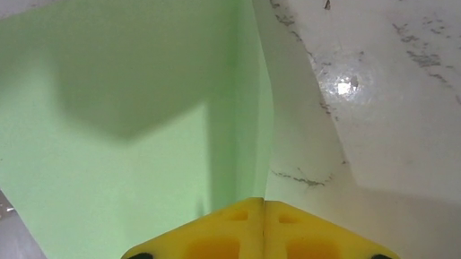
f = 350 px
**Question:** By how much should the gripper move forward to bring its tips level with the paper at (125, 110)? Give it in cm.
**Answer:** roughly 2.7 centimetres

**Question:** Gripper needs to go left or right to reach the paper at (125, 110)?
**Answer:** left

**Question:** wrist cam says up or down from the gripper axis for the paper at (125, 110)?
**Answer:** up

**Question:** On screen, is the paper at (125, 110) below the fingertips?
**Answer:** no

